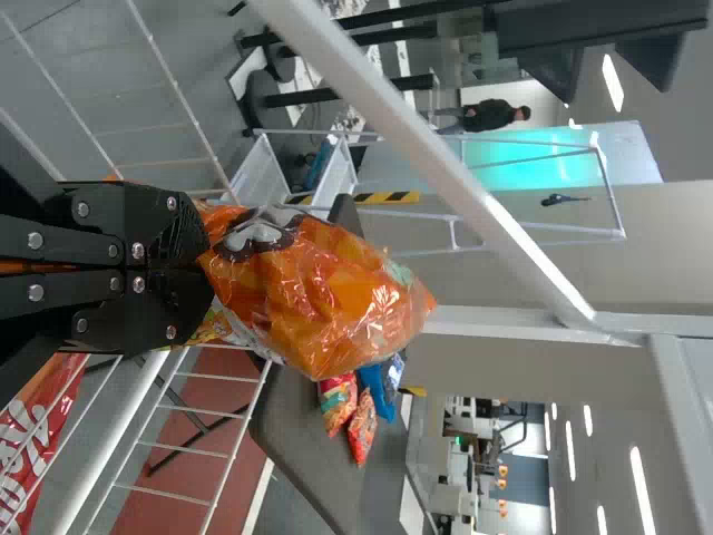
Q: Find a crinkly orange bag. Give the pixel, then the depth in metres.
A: 318,295, 0.13 metres
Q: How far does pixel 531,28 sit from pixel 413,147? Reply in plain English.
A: Just about 1.74 metres.
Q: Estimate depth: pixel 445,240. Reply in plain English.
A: Close to 1.73 metres.
